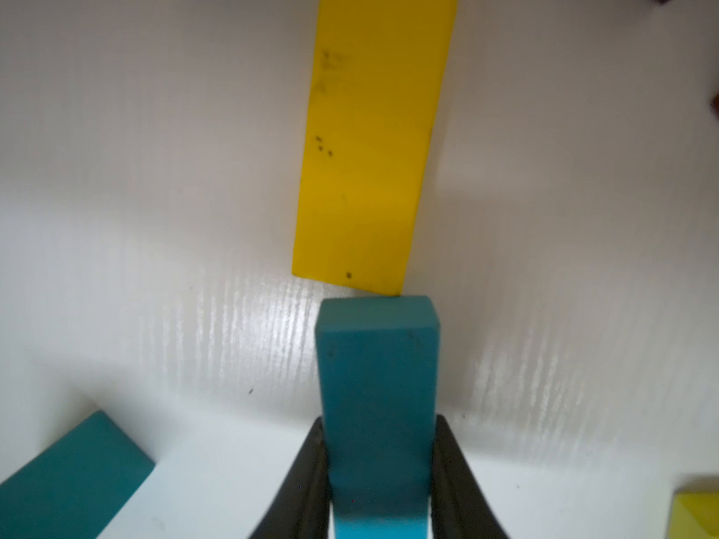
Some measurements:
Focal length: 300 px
Question: Is it the case that pixel (21, 123) lies farther from the camera than pixel (393, 352)?
(a) No
(b) Yes
Answer: (b)

Question: What's the z-distance of pixel (117, 274) from the camera?
(a) 0.10m
(b) 0.07m
Answer: (a)

Question: Pixel (547, 431) is how far from the camera?
(a) 0.10m
(b) 0.01m
(c) 0.05m
(d) 0.02m
Answer: (a)

Question: Can you tell how far pixel (140, 165) is from the camera?
(a) 0.05m
(b) 0.03m
(c) 0.02m
(d) 0.09m
Answer: (d)

